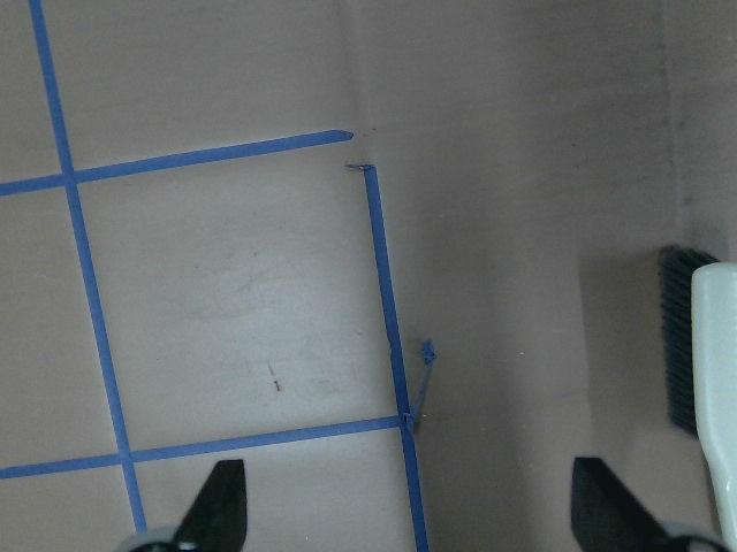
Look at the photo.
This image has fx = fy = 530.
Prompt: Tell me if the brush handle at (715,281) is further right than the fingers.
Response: Yes.

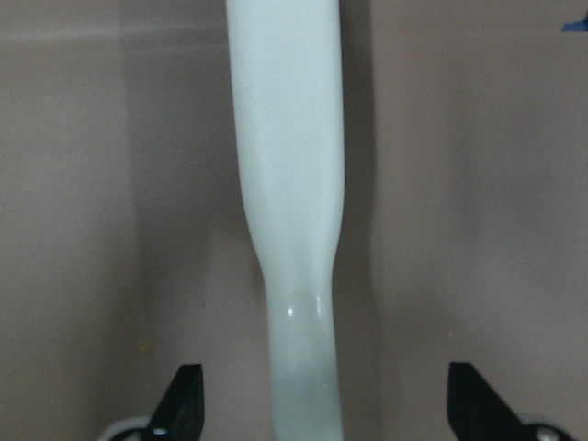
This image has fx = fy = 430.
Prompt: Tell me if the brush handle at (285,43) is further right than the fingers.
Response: No.

